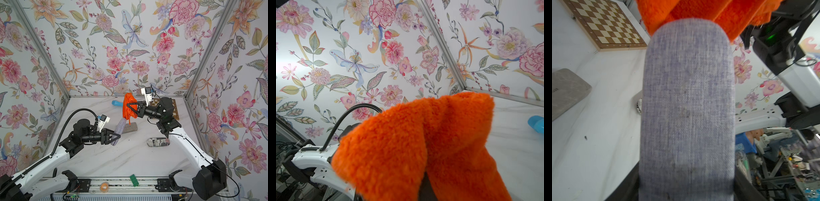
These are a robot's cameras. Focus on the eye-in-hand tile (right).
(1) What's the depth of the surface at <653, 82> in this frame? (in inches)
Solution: Approx. 3 in
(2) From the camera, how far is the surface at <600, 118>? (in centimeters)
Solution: Approx. 28 cm
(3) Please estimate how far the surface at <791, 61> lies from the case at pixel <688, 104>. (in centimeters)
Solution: Approx. 30 cm
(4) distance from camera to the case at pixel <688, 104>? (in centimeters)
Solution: Approx. 7 cm
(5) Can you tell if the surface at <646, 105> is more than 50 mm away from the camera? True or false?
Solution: True
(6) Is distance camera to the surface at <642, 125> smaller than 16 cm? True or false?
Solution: True
